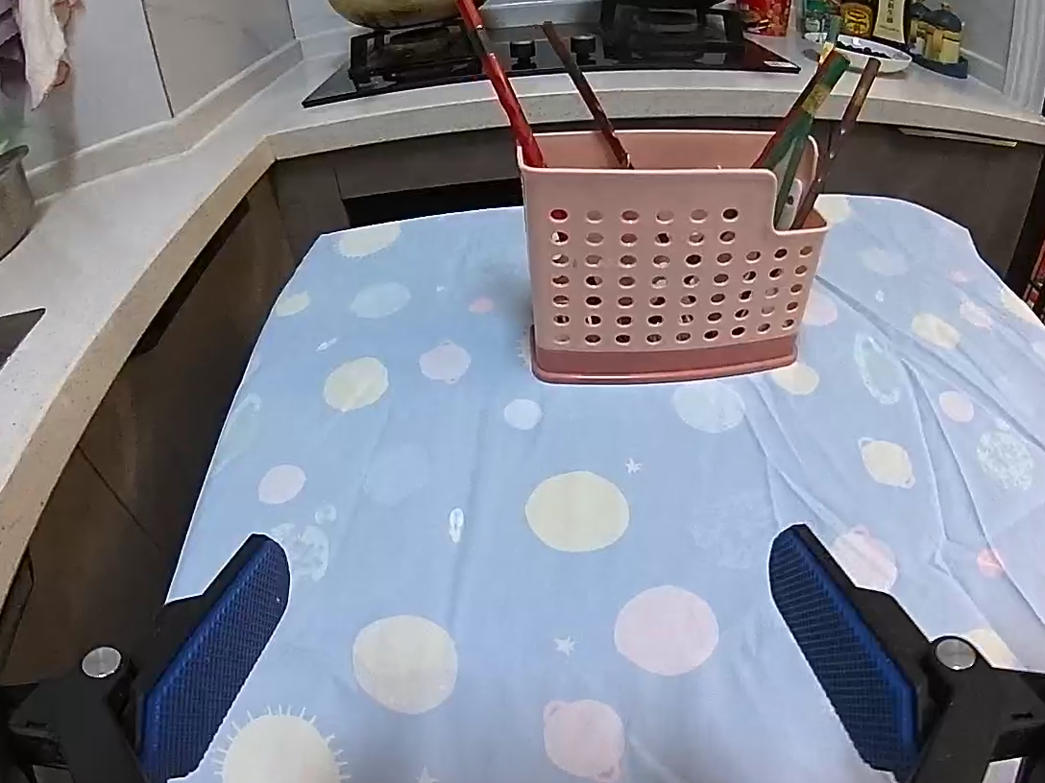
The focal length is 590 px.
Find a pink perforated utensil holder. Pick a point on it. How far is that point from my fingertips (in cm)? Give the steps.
Where the fingertips would meet: at (522, 514), depth ≈ 13.1 cm
Pink perforated utensil holder: at (664, 272), depth ≈ 32.5 cm
Ahead = object depth − fingertip depth = 32.5 − 13.1 = 19.4 cm
Right of the fingertips ≈ 7.9 cm
Down from the fingertips ≈ -8.5 cm
Total distance = √(ahead² + right² + down²) = √(19.4² + 7.9² + (-8.5)²) = 22.6 cm
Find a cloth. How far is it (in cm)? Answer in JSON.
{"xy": [530, 730], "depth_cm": 21.8}
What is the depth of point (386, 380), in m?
0.39
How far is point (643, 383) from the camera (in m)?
0.38
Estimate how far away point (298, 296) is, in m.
0.48
